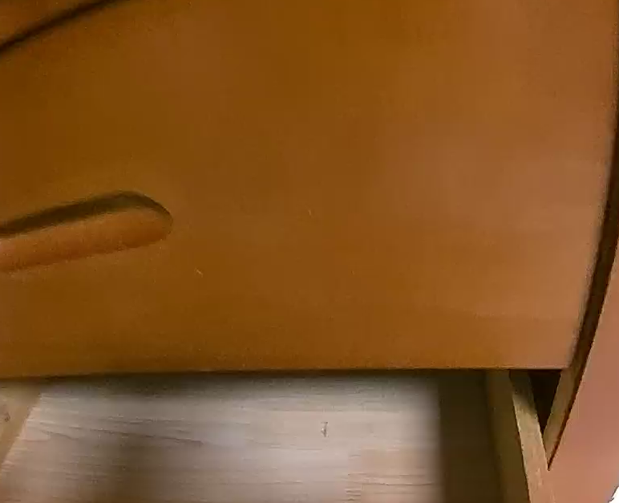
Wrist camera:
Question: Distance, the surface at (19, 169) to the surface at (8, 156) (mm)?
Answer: Best guess: 7 millimetres.

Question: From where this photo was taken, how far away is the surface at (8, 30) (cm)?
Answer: Looks like 11.7 centimetres.

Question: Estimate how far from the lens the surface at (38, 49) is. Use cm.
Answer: Roughly 12.6 centimetres.

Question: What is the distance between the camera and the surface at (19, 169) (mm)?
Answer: 151 millimetres, roughly.

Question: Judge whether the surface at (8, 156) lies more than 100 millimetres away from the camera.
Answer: yes

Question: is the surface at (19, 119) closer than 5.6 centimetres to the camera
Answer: no

